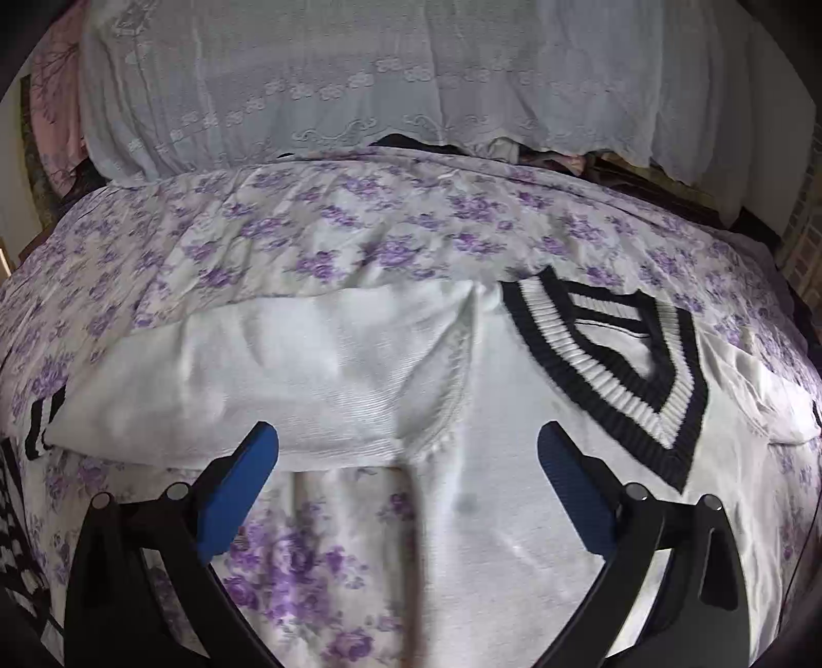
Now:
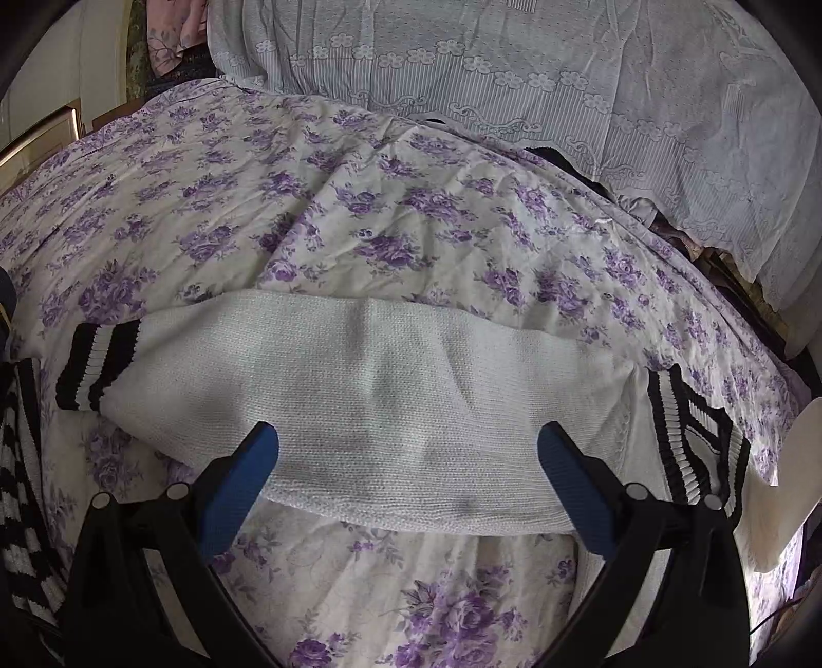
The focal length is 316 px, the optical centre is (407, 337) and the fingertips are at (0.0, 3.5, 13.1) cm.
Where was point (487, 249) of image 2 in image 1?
[300, 244]
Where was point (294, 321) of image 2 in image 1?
[144, 348]
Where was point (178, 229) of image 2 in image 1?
[84, 319]
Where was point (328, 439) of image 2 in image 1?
[159, 414]
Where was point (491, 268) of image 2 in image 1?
[301, 257]
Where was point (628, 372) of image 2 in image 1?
[465, 292]
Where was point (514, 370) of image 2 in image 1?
[315, 329]
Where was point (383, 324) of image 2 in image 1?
[197, 328]
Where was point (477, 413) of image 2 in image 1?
[268, 371]
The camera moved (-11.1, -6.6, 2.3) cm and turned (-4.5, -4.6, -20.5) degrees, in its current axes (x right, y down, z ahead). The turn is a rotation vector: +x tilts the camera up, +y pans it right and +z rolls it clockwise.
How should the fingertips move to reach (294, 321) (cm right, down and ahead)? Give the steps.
Same point in image 1: (144, 348)
Lens distortion: too large to triangulate
Estimated depth ≈ 17.0 cm
Right of the camera ≈ -6.3 cm
Down from the camera ≈ -0.9 cm
Offset = (right, down, depth) - fingertips = (-6.3, -0.9, 17.0) - (0.0, 3.5, 13.1) = (-6.3, -4.4, 3.9) cm
Is that point where the fingertips would close? no
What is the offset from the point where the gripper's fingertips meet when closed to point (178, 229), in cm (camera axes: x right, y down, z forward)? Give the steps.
Same point in image 1: (84, 319)
Lens distortion: too large to triangulate
Estimated depth ≈ 20.5 cm
Right of the camera ≈ -19.5 cm
Down from the camera ≈ -9.2 cm
Offset = (right, down, depth) - fingertips = (-19.5, -9.2, 20.5) - (0.0, 3.5, 13.1) = (-19.5, -12.7, 7.4) cm
Is that point where the fingertips would close? no
